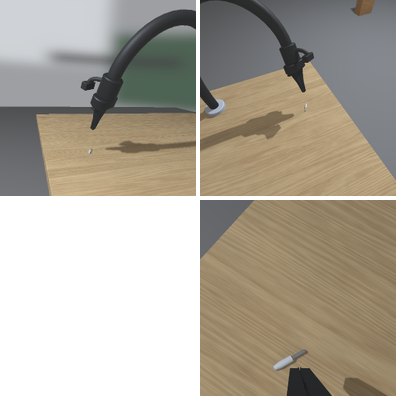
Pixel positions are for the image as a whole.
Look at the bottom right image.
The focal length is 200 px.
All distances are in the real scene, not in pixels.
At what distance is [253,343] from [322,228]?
193 millimetres

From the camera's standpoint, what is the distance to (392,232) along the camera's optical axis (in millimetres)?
330

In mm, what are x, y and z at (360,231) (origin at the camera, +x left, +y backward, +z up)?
(-91, -315, 100)

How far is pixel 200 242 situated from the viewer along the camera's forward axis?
0.89m

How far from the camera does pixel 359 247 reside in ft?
0.99

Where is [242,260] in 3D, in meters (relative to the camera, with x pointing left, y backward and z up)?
(0.071, -0.247, 0.048)

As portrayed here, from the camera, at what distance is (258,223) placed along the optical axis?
0.895ft

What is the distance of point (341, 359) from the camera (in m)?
0.24

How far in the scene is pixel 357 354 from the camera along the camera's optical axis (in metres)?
0.24

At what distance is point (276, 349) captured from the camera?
0.719ft

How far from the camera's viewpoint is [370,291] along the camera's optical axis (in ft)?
0.92
